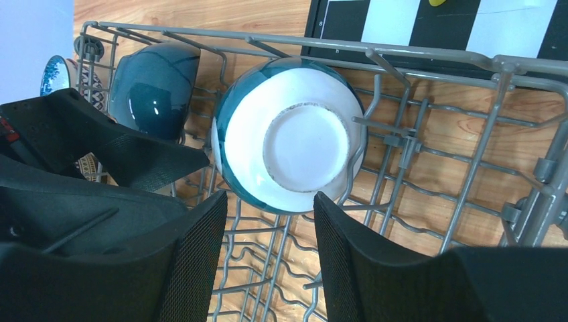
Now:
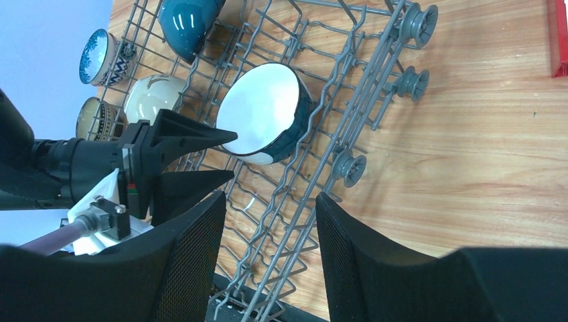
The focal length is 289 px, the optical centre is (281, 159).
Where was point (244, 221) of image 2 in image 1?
out of view
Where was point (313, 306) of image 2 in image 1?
out of view
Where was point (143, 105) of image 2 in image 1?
hidden
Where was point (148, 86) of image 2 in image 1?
hidden
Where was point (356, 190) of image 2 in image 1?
out of view
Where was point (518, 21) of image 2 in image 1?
out of view
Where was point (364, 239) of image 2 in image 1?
on the gripper
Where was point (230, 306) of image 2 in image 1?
out of view
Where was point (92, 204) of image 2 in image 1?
out of view
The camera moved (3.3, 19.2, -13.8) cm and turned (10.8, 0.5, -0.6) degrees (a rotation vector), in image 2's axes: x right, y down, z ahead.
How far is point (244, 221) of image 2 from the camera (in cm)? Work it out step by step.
Match in image 1: out of view, so can't triangulate
Depth ≈ 39.9 cm
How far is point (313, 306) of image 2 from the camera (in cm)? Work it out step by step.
Match in image 1: out of view, so can't triangulate
Depth ≈ 32.6 cm
